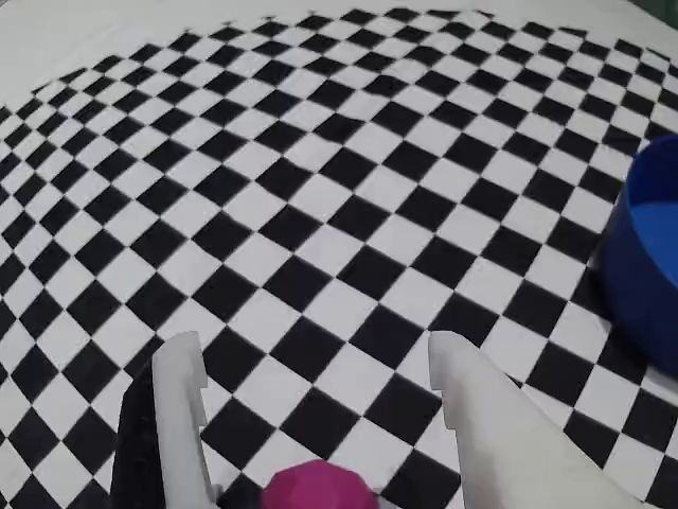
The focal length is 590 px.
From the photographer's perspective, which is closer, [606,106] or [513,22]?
[606,106]

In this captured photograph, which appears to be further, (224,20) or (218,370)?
(224,20)

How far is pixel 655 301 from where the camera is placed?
17.8cm

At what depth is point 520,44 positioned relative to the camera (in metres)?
0.330

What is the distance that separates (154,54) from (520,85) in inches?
8.96

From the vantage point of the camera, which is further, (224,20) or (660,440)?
(224,20)

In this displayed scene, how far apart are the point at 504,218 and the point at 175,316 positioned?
139 mm

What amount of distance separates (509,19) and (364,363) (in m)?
0.262

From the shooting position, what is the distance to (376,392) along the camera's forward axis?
191 millimetres

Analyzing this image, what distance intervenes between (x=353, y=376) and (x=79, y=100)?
0.248 metres

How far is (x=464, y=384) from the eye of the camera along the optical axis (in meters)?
0.097

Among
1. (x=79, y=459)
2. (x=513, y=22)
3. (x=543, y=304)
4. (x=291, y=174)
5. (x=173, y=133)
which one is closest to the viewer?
(x=79, y=459)

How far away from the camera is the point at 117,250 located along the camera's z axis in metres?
0.227

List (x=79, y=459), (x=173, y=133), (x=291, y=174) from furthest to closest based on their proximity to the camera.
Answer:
(x=173, y=133)
(x=291, y=174)
(x=79, y=459)

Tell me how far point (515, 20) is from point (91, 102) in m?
0.276

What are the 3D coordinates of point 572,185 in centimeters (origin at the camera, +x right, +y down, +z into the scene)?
(8.8, -3.0, 25.2)

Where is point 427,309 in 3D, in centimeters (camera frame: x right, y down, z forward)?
(1.7, 2.1, 21.2)

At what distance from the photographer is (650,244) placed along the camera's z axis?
22.8cm

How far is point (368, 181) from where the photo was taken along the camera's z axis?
25.2 cm

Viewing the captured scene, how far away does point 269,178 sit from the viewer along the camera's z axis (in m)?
0.254

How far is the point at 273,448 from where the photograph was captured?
177mm

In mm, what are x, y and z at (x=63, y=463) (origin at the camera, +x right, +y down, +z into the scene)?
(-116, 78, 166)

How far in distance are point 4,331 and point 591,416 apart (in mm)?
240
